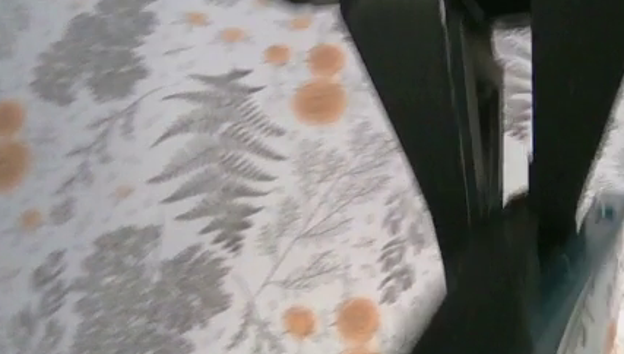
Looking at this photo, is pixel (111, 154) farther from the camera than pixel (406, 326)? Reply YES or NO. YES.
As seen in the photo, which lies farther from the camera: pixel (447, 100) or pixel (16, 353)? Pixel (16, 353).
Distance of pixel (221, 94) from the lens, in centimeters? 50.9cm.
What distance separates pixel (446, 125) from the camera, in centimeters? 11.5cm.
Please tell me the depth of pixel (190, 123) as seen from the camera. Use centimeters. 49.9cm.
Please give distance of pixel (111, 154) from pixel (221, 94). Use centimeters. 9.3cm.
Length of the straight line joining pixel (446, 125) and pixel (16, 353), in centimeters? 39.9cm.
